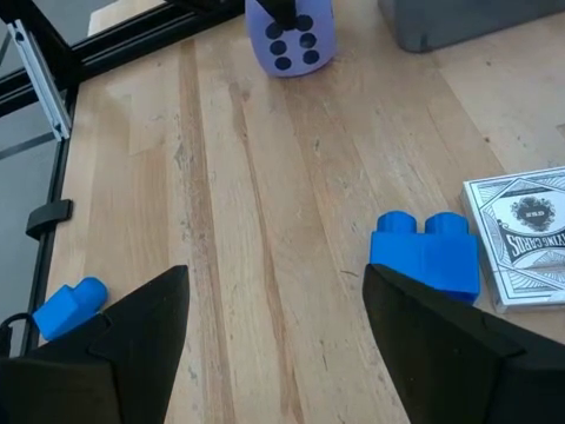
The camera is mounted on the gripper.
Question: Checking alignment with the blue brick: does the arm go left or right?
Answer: right

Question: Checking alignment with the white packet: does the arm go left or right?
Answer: right

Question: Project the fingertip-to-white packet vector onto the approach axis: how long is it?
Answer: 12.3 cm

